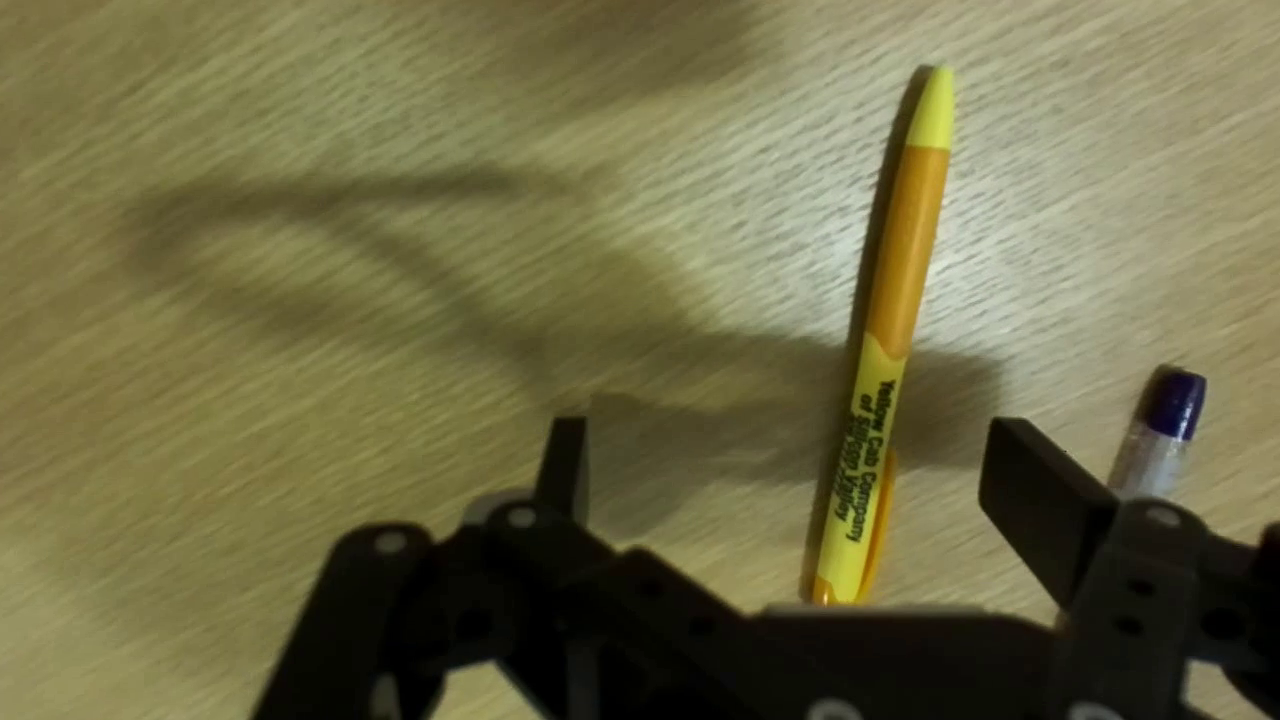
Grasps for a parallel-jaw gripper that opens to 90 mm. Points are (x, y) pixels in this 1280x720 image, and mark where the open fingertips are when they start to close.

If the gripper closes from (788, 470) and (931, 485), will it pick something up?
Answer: Yes

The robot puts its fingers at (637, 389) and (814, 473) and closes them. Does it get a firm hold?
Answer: No

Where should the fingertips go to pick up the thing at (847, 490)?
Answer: [[804, 350], [945, 360]]

